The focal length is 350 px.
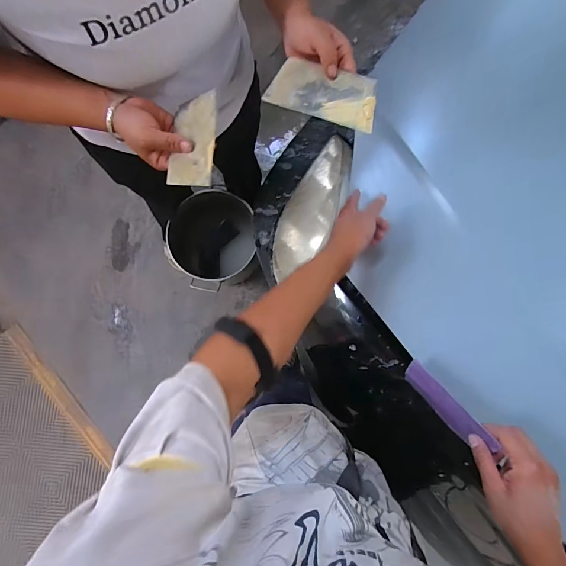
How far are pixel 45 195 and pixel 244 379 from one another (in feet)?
4.94

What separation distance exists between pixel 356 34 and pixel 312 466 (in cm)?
182.3

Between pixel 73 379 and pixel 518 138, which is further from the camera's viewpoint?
pixel 73 379

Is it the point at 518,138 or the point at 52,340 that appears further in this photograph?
the point at 52,340

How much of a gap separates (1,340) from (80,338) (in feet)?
1.01

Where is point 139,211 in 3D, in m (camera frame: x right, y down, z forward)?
(-0.596, -0.296, 1.449)

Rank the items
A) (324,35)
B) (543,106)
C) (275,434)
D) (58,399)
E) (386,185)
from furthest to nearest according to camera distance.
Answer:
(58,399) > (543,106) > (386,185) > (275,434) > (324,35)

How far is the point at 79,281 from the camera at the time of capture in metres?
1.45

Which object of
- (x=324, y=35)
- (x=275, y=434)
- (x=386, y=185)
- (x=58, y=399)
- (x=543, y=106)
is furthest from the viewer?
(x=58, y=399)

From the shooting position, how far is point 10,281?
142.9 centimetres

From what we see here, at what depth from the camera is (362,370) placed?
2.182 feet

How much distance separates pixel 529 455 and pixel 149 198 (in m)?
1.15

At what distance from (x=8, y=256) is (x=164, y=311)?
674mm

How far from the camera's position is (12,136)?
4.685ft

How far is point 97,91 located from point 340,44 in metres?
0.31

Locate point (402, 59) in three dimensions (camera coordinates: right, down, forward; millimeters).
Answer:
(268, -501, 784)

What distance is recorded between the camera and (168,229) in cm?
115.5

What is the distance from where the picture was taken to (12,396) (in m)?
1.39

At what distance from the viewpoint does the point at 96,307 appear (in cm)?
143.8

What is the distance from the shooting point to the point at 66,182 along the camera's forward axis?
1.45 m

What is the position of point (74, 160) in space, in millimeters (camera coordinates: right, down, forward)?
(-850, -498, 1424)

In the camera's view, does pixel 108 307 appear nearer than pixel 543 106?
No

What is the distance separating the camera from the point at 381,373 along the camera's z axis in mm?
639
